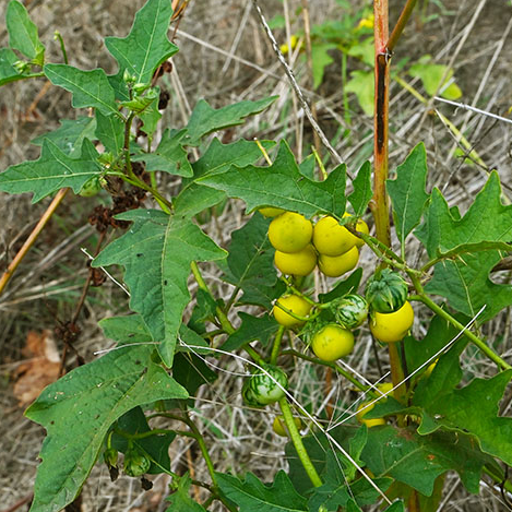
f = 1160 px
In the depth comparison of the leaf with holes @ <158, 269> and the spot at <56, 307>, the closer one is the leaf with holes @ <158, 269>.
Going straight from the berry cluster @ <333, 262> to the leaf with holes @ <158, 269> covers 6.0 cm.
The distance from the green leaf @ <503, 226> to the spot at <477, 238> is 0.9 cm.
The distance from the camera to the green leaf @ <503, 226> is 37.9 cm.
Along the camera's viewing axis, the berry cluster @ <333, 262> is 40.0 cm out.
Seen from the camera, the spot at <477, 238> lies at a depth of 38.1 cm.
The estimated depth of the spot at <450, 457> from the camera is 40.5 cm.
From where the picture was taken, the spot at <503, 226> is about 37.9 cm away.
